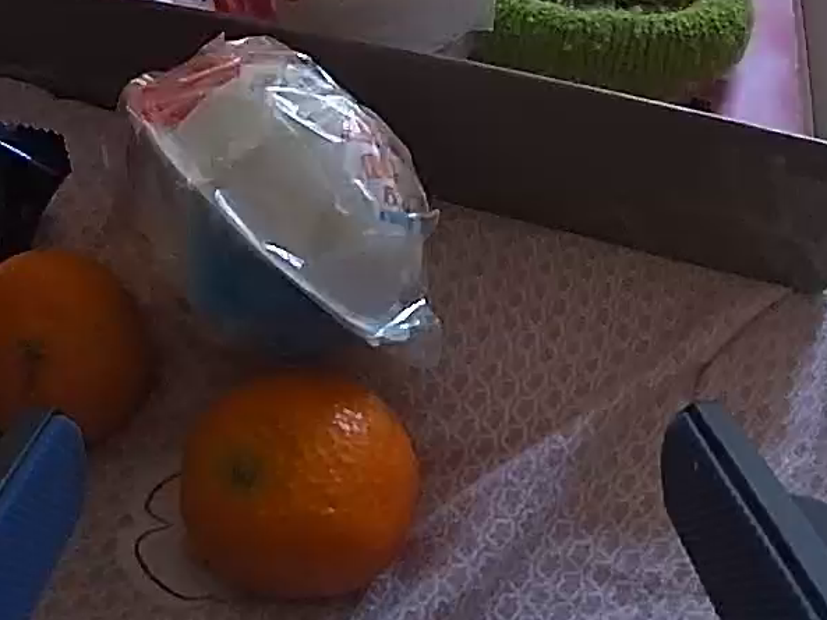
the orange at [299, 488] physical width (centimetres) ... 4
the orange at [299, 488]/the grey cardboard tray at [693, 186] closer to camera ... orange
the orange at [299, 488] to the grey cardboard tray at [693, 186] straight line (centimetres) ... 10
